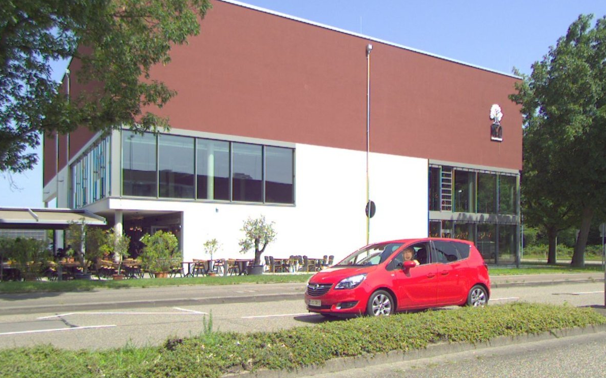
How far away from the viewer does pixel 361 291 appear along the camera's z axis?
9.51m

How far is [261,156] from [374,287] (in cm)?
1962

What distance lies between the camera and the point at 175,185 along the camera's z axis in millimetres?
47079

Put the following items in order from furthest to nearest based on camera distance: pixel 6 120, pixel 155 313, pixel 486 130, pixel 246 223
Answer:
pixel 486 130, pixel 246 223, pixel 6 120, pixel 155 313

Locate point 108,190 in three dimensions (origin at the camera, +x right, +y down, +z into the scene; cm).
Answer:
(-933, 8, 2358)

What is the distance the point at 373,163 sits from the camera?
3283 centimetres

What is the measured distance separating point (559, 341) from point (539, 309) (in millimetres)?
772

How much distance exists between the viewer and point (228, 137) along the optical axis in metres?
27.4

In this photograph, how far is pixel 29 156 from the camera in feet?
54.2

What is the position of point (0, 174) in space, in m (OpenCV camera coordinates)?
(-9.50, -0.46, 15.29)

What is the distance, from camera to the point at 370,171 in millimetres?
32657

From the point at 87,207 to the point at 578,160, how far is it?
29258 mm

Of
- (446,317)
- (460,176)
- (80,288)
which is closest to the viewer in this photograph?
(446,317)

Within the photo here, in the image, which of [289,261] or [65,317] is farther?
[289,261]

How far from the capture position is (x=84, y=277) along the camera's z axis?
1639 cm

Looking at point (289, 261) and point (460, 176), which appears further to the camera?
point (460, 176)

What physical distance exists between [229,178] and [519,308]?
68.8ft

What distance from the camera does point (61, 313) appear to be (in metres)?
10.4

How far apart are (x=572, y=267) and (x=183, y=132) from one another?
900 inches

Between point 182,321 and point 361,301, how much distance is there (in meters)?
3.42

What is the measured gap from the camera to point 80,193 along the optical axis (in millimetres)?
30141

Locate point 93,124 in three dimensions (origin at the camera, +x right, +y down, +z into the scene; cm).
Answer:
(-726, -213, 1718)
